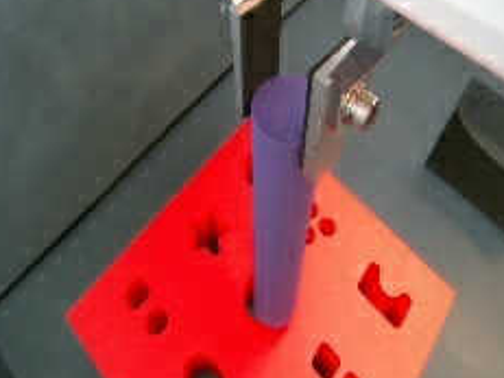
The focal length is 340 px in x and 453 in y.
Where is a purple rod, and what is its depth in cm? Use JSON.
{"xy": [282, 195], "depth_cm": 17.0}
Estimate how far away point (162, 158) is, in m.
0.39
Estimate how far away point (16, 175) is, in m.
0.32
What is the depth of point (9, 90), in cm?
30.6
